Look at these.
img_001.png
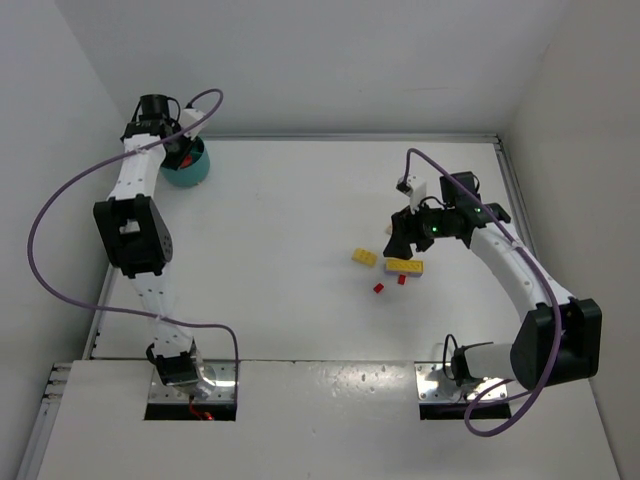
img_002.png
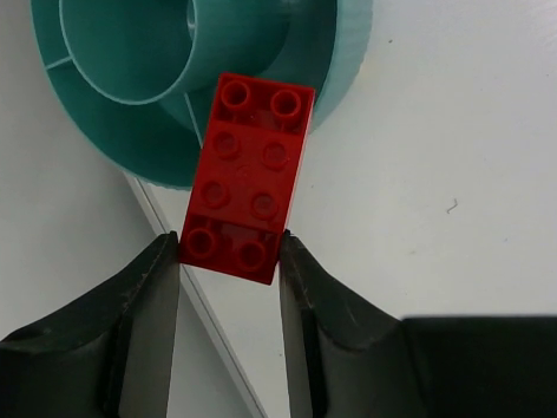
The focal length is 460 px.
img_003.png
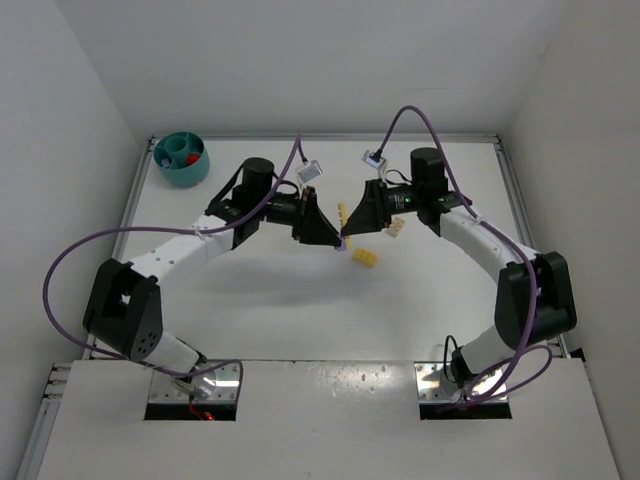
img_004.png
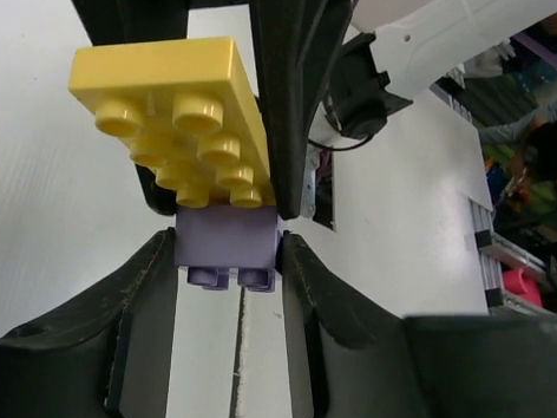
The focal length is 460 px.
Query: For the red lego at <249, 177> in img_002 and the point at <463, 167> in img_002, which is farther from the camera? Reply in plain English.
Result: Checking the red lego at <249, 177> in img_002 against the point at <463, 167> in img_002, the farther from the camera turns out to be the point at <463, 167> in img_002.
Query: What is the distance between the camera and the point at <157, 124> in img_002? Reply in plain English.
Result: The z-distance from the camera to the point at <157, 124> in img_002 is 0.26 metres.
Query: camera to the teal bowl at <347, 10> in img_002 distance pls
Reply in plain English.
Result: The picture puts the teal bowl at <347, 10> in img_002 at a depth of 0.16 metres.
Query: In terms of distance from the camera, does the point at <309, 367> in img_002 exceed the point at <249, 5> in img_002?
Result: no
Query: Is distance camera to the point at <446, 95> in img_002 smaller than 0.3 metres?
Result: yes
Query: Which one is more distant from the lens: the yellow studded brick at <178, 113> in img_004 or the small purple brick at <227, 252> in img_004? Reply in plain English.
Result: Of the yellow studded brick at <178, 113> in img_004 and the small purple brick at <227, 252> in img_004, the one sitting further away is the small purple brick.
